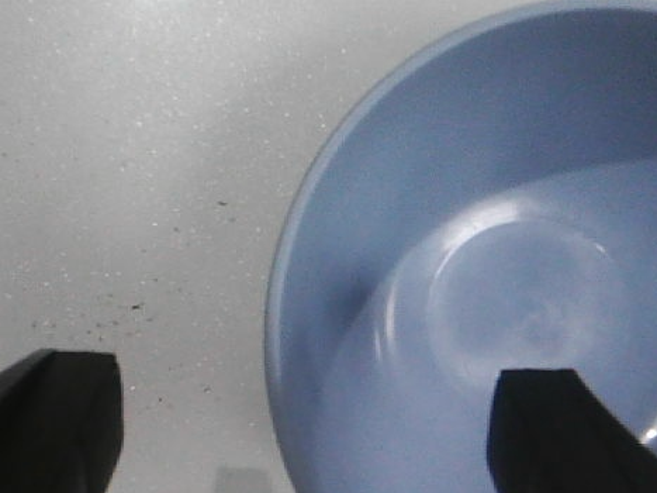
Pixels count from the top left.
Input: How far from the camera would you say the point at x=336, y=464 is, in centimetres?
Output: ~14.7 cm
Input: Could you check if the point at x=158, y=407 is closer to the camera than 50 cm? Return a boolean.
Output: true
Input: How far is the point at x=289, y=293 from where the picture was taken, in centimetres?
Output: ~14.0 cm
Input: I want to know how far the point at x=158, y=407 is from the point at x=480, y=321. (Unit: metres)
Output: ~0.091 m
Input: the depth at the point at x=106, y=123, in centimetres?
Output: ~19.3 cm
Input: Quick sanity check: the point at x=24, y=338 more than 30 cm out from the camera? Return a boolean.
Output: false
